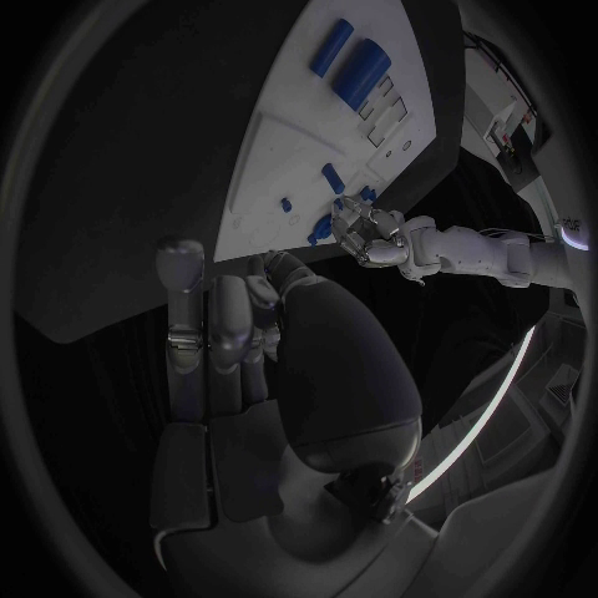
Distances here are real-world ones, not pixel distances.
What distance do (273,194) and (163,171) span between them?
136mm

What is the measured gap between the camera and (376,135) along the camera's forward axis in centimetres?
17.8

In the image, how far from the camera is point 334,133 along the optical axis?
0.17 meters

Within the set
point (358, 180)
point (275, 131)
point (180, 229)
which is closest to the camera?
point (275, 131)

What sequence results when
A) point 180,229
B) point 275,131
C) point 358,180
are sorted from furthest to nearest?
point 358,180 > point 180,229 > point 275,131

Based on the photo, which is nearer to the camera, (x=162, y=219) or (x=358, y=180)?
(x=162, y=219)

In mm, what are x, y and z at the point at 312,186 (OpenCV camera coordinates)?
(28, -137, 233)

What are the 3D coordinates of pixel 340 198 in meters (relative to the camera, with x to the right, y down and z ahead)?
(0.096, -0.163, 0.310)

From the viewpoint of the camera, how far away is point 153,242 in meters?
0.17

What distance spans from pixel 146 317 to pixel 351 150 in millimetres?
1164

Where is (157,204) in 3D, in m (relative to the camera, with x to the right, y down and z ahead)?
(-0.148, -0.082, 0.136)

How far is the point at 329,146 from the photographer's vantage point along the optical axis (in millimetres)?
183

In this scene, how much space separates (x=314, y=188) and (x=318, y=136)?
7.5 centimetres

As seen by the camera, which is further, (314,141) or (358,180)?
(358,180)

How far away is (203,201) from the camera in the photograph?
0.17 m

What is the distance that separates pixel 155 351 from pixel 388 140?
1.23m

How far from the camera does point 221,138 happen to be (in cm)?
12.6

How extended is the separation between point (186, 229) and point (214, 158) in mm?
89

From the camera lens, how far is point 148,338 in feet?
2.51

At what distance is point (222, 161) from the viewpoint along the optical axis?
0.480ft

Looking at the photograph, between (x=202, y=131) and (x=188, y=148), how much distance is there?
0.061 ft

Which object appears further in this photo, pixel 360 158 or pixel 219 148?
pixel 360 158

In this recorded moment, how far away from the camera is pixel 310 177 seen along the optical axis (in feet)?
0.70
